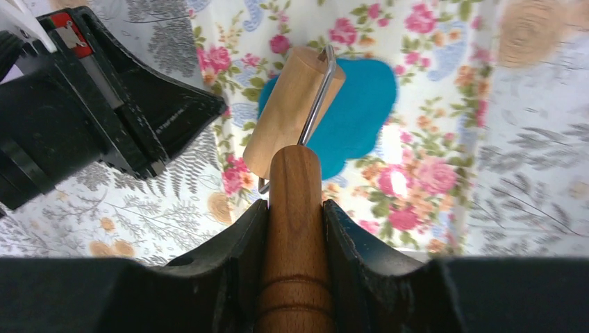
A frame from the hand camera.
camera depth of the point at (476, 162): 9.4 in
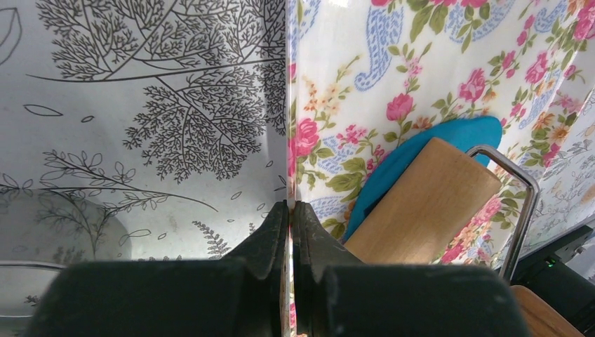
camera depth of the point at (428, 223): 5.8 in
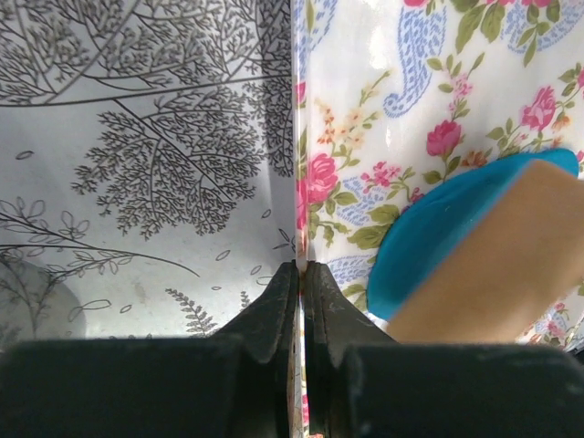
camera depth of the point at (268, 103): 4.6 in
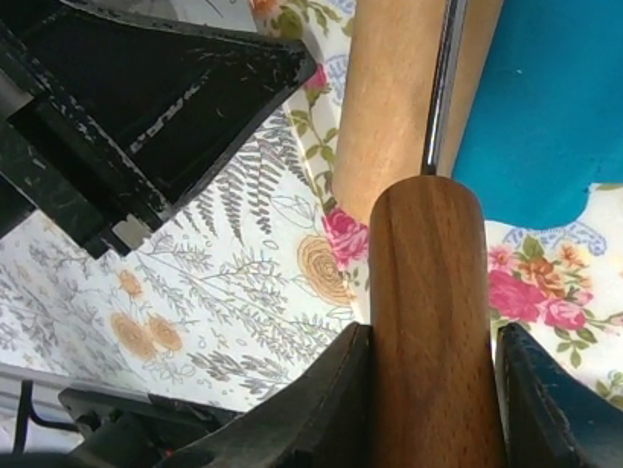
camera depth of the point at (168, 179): 8.7 in
